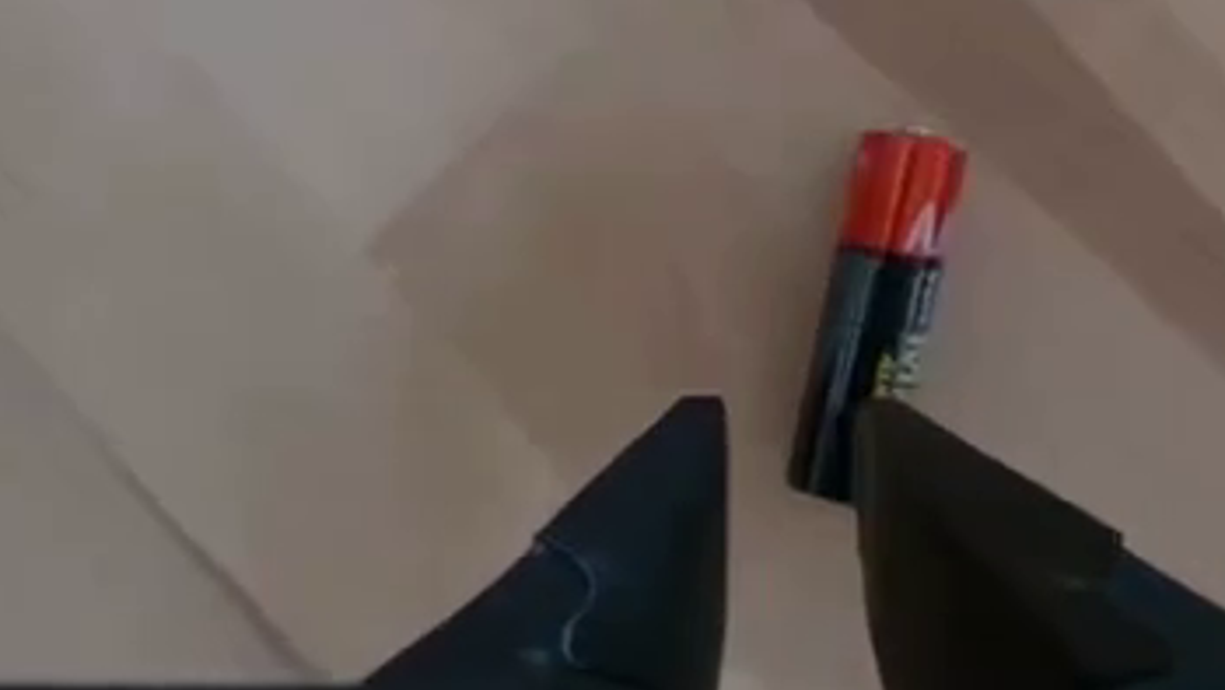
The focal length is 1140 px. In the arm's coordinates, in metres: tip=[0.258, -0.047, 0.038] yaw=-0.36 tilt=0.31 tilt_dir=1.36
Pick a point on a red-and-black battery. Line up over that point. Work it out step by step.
Red-and-black battery: pixel (904, 180)
Where the gripper would land: (768, 360)
Gap right in the picture: about 0.016 m
Gap up in the picture: about 0.024 m
Picture right, in the arm's axes = (cos(yaw), sin(yaw)) = (cos(-0.36), sin(-0.36)) = (0.936, -0.352)
Picture up, in the arm's axes = (-sin(yaw), cos(yaw)) = (0.352, 0.936)
Move = gap right * picture right + gap up * picture up = 0.016 * (0.936, -0.352) + 0.024 * (0.352, 0.936) = (0.023, 0.017) m
New position = tip + move = (0.258, -0.047) + (0.023, 0.017) = (0.281, -0.030) m
Length of the move = sqrt(0.023^2 + 0.017^2) = 0.029 m
Lined up before the move (within 0.02 m)? 0.029 >= 0.02, so no
